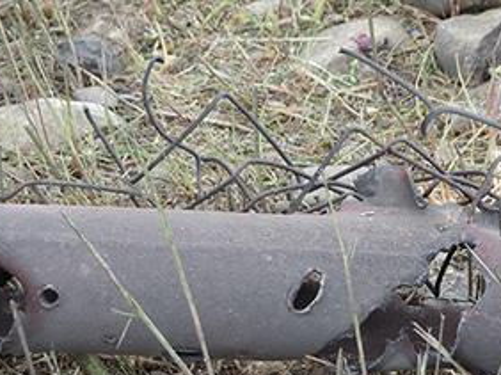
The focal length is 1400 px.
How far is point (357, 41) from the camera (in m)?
3.484
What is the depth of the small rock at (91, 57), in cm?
342.2
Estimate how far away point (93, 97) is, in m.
3.258
